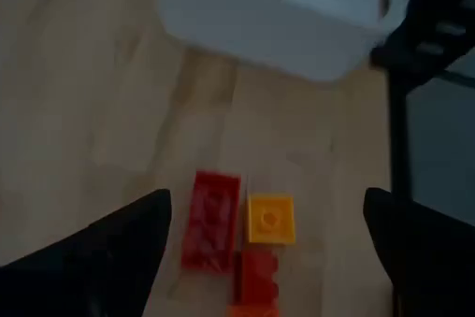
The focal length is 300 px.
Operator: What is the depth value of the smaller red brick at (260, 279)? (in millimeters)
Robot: 182 mm
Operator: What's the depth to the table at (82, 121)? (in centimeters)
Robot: 23.1 cm
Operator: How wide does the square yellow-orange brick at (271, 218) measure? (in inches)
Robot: 1.3 in
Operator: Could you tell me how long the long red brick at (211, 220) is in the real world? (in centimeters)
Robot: 6.3 cm
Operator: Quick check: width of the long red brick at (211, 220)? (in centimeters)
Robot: 3.1 cm
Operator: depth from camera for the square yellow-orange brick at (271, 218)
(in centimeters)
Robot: 20.5 cm
